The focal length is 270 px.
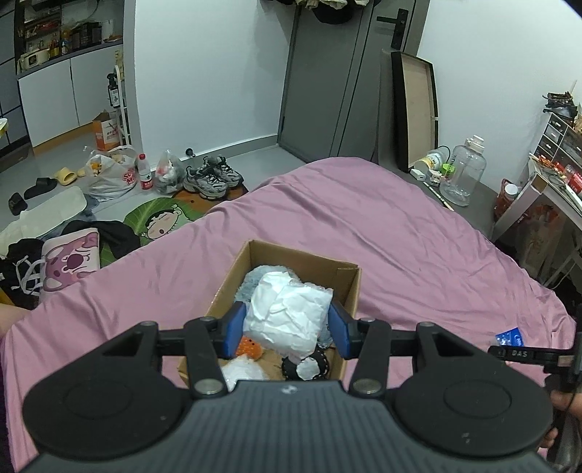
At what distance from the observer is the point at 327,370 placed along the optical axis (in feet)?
0.937

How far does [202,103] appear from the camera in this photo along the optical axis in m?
1.200

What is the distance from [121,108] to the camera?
111.2 centimetres

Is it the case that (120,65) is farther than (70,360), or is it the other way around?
(120,65)

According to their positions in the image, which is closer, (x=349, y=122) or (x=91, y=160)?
(x=91, y=160)

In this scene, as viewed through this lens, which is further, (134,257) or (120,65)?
(120,65)

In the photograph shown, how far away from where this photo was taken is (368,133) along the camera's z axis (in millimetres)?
1220

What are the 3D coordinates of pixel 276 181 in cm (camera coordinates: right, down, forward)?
(-2.8, -14.6, 63.0)

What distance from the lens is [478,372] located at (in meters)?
0.055

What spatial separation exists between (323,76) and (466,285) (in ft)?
4.153

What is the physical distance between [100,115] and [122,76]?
0.416 m

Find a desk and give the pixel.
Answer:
[556, 196]

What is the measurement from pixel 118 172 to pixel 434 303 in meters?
1.356

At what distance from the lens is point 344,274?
33.5 cm

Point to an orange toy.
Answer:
(249,347)

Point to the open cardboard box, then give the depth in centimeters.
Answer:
(349, 282), 34.0 centimeters

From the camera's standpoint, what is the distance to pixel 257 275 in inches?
12.94

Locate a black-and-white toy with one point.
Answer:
[309, 368]

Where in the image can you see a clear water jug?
(464,170)

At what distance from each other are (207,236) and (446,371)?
439 mm

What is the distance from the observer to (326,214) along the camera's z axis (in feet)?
1.720

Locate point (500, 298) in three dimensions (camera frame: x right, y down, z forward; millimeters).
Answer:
(431, 114, 415)

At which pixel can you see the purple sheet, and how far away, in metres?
(382, 226), 0.529 metres
